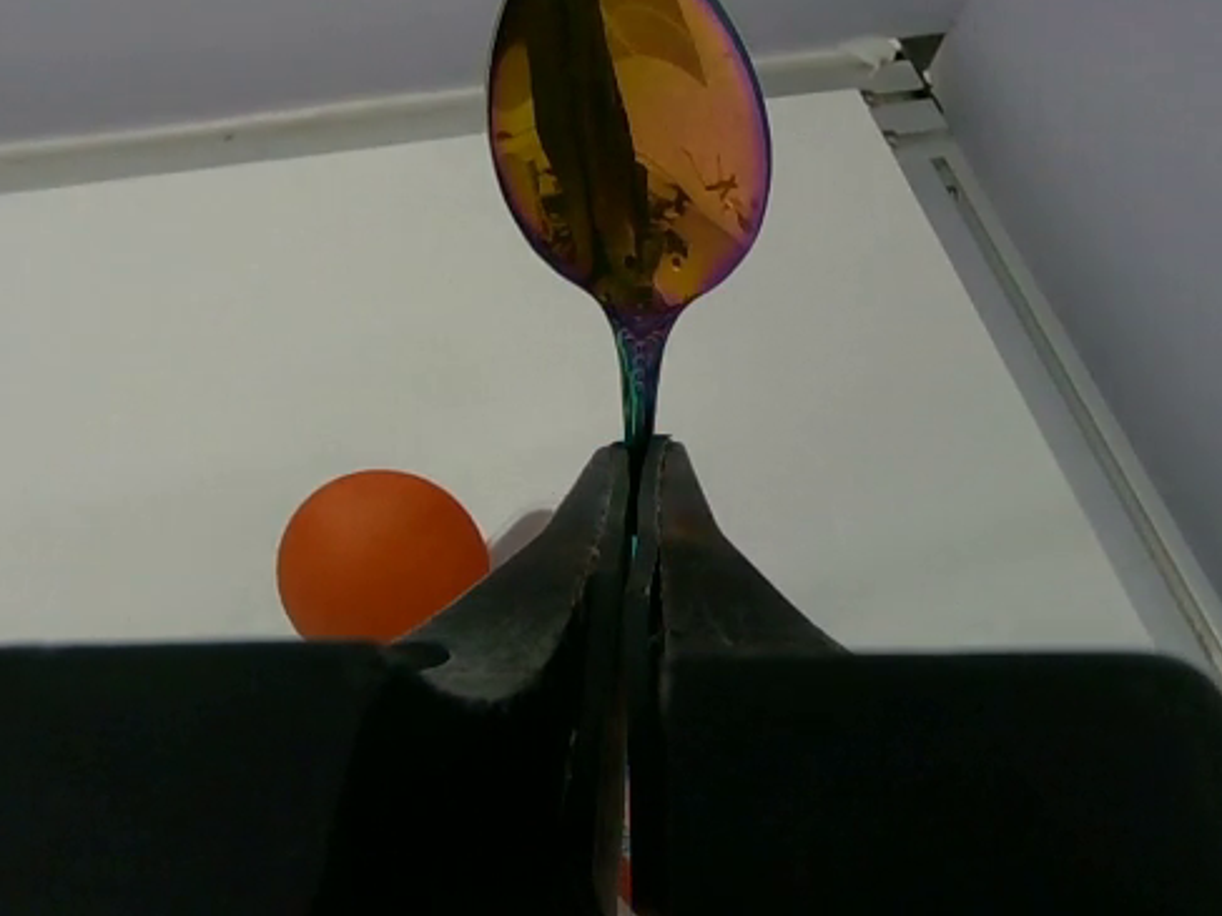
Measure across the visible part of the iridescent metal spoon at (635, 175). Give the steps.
Actual size ~ 3.1 cm
Endpoints: (526, 230), (764, 112)
Size in pixels = sqrt((764 - 526)**2 + (230 - 112)**2) = 266 px
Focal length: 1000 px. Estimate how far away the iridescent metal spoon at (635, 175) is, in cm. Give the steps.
Distance = focal length * actual size / size in pixels = 1000 * 3.1 / 266 = 11.7 cm
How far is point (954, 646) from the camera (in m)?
0.341
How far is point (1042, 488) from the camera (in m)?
0.381
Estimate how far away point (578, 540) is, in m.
0.104
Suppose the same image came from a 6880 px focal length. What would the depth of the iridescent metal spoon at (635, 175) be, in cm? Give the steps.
Distance = focal length * actual size / size in pixels = 6880 * 3.1 / 266 = 80.2 cm
